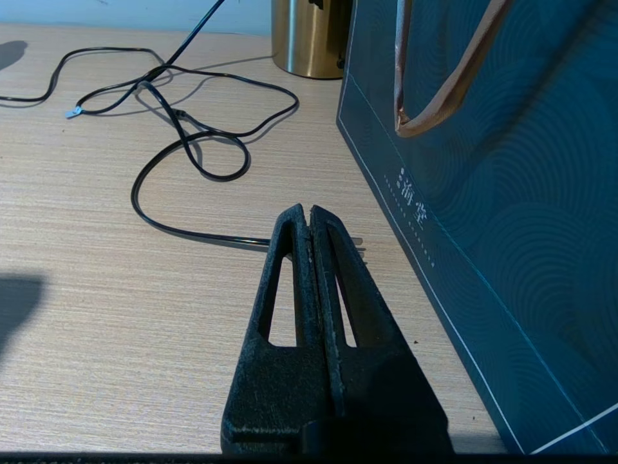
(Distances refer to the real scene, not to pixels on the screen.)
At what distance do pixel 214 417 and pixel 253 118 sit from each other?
285 millimetres

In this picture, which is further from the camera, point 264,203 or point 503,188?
point 264,203

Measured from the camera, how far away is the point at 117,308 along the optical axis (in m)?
0.26

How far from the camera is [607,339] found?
0.525 feet

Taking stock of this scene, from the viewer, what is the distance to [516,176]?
18.9cm

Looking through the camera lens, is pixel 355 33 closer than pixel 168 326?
No

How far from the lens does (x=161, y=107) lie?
1.364 ft

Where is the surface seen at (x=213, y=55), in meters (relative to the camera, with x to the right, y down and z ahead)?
(-0.116, -0.214, 0.498)

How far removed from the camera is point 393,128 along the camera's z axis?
0.951 feet

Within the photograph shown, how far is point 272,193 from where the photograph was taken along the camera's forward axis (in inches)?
13.36

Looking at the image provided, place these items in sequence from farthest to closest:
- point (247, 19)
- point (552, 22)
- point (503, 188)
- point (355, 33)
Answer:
point (247, 19), point (355, 33), point (503, 188), point (552, 22)

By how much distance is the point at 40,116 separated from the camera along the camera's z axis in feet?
1.29

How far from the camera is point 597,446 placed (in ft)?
0.56

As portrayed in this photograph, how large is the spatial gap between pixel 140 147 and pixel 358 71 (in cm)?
20.1

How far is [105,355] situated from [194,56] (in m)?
0.38

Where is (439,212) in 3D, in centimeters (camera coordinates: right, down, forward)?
(7.5, -1.1, 25.1)

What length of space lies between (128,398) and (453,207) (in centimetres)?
20.5

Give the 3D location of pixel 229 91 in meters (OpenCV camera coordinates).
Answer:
(-0.086, -0.150, 0.444)

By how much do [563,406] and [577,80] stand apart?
13.0 cm

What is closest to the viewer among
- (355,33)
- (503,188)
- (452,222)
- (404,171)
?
(503,188)

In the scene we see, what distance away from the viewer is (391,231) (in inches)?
12.56

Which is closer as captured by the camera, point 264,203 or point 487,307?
point 487,307

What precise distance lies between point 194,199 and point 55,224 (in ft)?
0.34
